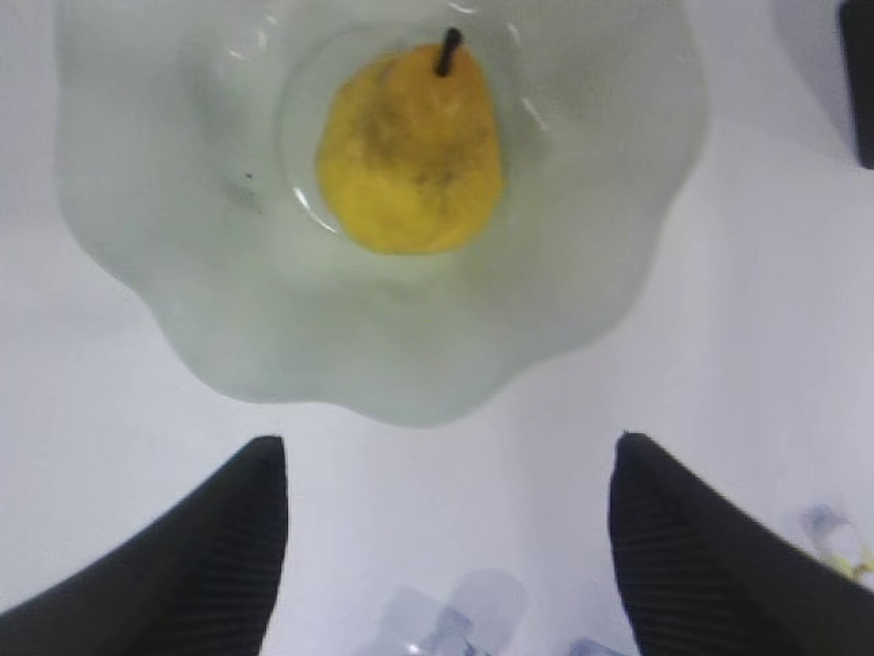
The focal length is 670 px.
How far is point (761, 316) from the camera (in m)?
0.30
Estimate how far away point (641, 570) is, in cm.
10.4
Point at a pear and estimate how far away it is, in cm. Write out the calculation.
Position in the image: (407, 160)
Endpoints: (374, 62), (448, 249)
Apparent size = sqrt((448 - 374)**2 + (249 - 62)**2) = 201 px
Actual size ~ 6.8 cm
Depth = focal length * actual size / apparent size = 670 * 6.8 / 201 = 22.7 cm
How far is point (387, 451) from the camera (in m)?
0.29
